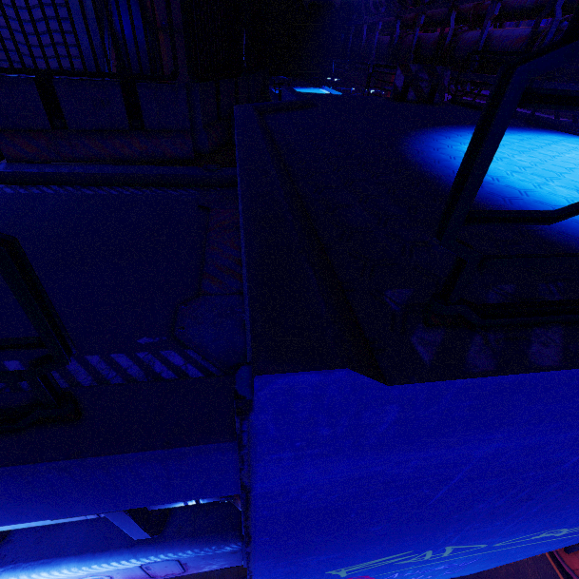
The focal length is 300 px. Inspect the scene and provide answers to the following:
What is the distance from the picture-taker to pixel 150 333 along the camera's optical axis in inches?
81.8

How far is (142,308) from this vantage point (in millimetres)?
2260

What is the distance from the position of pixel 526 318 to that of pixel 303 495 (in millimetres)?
1466

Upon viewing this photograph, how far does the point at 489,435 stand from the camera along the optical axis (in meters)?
1.56

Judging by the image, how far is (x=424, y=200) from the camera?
2.66 meters

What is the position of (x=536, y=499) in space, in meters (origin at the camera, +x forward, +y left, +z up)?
(2.59, -2.08, -1.77)

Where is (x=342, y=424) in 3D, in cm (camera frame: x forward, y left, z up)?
(125, -22, -56)

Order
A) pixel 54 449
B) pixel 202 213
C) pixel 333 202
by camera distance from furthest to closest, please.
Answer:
1. pixel 202 213
2. pixel 333 202
3. pixel 54 449

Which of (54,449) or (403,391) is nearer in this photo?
(403,391)

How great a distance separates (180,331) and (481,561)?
574 cm

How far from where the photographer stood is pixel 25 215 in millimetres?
3263

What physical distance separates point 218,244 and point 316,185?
1.10m

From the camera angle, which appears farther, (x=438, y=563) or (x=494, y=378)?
(x=438, y=563)

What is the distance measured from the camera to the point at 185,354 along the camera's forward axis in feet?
6.43

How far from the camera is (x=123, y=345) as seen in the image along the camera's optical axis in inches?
77.8

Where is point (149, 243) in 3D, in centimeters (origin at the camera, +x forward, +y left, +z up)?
(299, 138, 45)

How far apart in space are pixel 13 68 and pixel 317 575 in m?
6.96

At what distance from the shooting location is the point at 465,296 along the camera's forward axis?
62.8 inches

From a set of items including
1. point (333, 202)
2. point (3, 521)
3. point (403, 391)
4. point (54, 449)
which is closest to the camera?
point (403, 391)

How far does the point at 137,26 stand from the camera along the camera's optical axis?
7.32 m

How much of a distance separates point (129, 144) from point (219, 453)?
4.68 meters

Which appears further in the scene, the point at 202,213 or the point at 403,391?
the point at 202,213

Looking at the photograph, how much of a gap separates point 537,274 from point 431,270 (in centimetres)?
65
